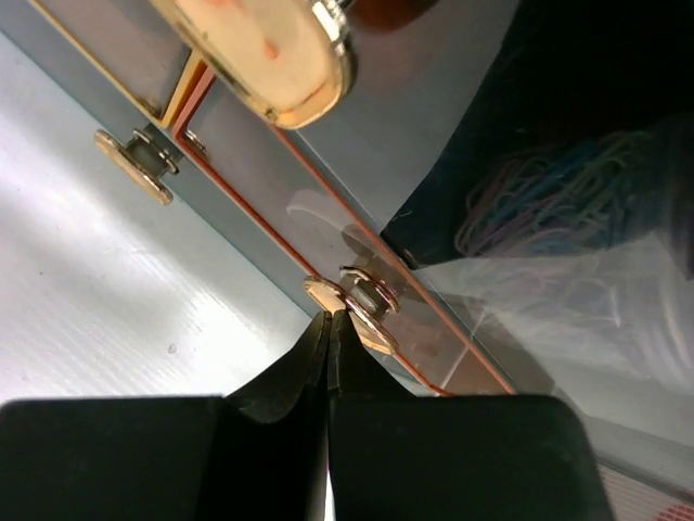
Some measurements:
Query: Find the depth of the surface at (606, 363). Roughly is fine.
Result: around 0.10m
Query: Distance of the surface at (3, 357) from the lens? Roughly is fine.
Result: around 0.19m
Query: Okay, the surface at (204, 333) versus the surface at (525, 233): which one's closer to the camera?
Result: the surface at (525, 233)
Query: what is distance between the surface at (3, 357) and the surface at (399, 305)
Roughly is fine.
Result: around 0.18m
Query: What's the camera's distance to the surface at (399, 305)? Roughly is fine.
Result: around 0.15m
Query: Along the viewing direction, how far away is the surface at (211, 318)? Roughly is fine.
Result: around 0.24m
